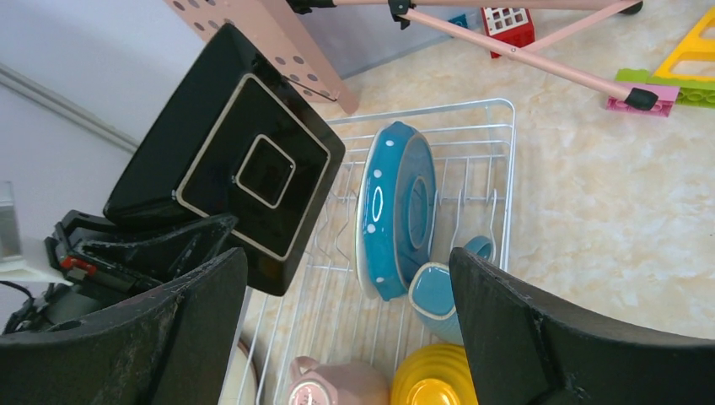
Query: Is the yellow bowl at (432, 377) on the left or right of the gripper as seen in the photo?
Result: Should be right.
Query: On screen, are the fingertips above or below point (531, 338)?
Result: In the picture, the fingertips are above point (531, 338).
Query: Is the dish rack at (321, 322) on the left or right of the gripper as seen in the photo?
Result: Should be left.
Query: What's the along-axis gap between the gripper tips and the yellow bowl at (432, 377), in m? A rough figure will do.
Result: 0.02 metres forward.
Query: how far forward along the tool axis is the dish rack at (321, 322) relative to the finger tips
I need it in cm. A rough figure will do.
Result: Looks like 13 centimetres.
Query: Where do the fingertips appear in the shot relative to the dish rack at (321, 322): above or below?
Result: The fingertips appear above the dish rack at (321, 322) in the shot.
